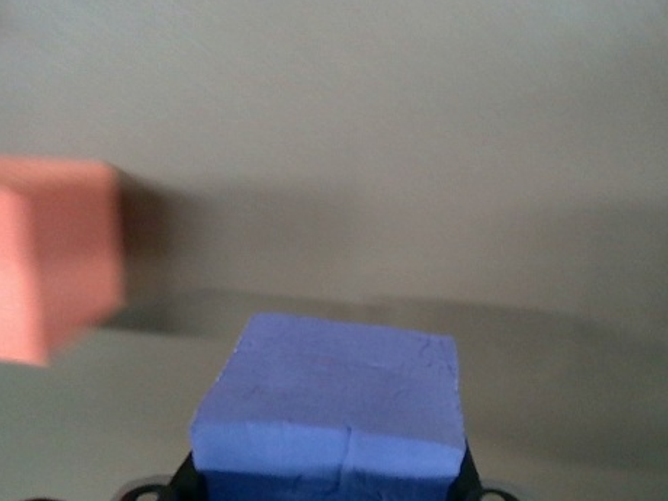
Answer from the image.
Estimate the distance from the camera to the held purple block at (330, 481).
12.4 cm
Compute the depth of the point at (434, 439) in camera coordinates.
12.0 cm
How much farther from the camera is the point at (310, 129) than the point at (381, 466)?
10.2 cm
